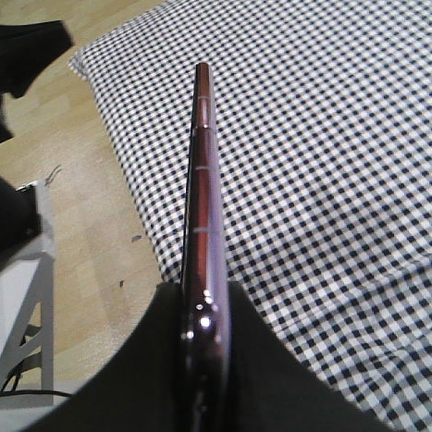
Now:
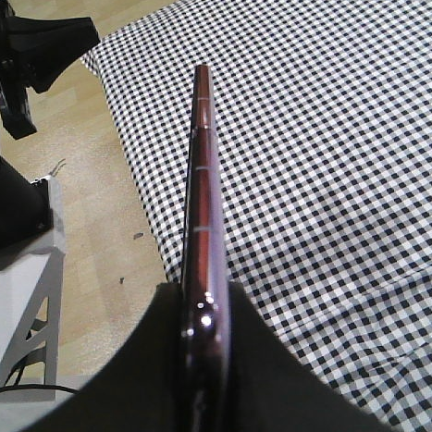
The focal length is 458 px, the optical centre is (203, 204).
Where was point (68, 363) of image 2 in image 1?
[70, 368]
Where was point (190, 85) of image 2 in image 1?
[179, 85]
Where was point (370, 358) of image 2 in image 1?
[367, 352]
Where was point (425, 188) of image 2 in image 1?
[416, 178]
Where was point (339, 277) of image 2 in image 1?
[335, 272]
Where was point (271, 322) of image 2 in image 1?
[268, 319]
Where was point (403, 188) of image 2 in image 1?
[395, 179]
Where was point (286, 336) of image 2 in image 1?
[283, 333]
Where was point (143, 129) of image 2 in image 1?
[135, 132]
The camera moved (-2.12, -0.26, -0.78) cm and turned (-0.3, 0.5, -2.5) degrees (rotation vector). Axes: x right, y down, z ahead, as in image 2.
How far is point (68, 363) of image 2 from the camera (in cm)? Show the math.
In image 1: (70, 368)
Lens distortion: small
Without the rotation = (70, 368) rotated by (0.3, -0.5, 2.5) degrees = (59, 360)
Shift in x = 59 - 68 = -9 px, too small to triangulate
Estimated depth ≈ 124.6 cm
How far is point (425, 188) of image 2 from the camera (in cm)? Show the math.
In image 1: (416, 178)
Lens distortion: too large to triangulate
Estimated depth ≈ 73.6 cm
